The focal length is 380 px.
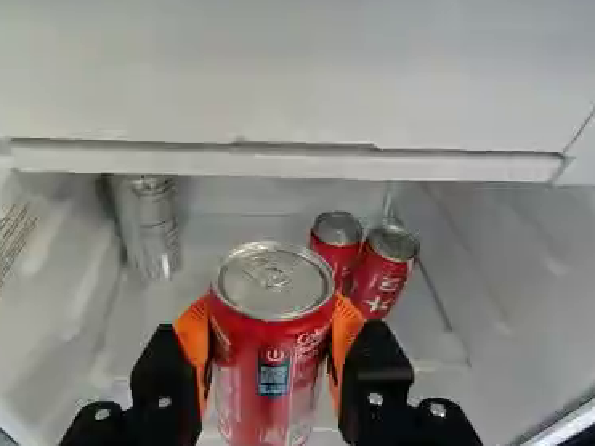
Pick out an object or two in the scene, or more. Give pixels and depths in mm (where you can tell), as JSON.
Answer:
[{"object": "fridge shelf", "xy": [223, 222], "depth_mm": 558}, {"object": "red drink can", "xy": [268, 398]}]

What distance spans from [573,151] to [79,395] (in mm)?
422

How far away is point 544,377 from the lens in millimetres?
329

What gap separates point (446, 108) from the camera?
219 mm

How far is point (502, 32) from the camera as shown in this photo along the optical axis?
0.634 ft

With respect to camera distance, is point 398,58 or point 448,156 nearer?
point 398,58

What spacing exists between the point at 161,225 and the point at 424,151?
0.273m

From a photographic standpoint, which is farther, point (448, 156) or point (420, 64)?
point (448, 156)

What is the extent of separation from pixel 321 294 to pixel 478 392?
36.2 cm

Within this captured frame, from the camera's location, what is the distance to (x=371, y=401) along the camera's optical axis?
12.4 centimetres

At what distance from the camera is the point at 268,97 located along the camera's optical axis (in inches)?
7.82

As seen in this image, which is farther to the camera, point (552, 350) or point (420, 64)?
point (552, 350)

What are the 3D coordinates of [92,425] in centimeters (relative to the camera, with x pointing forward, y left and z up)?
(10.9, 6.3, -6.2)

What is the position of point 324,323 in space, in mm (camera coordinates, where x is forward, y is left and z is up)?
(137, -10, -37)

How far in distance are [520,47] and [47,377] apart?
14.29 inches

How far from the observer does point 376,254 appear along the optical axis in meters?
0.396

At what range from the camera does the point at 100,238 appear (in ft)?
1.249

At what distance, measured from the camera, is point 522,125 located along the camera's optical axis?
0.235 meters
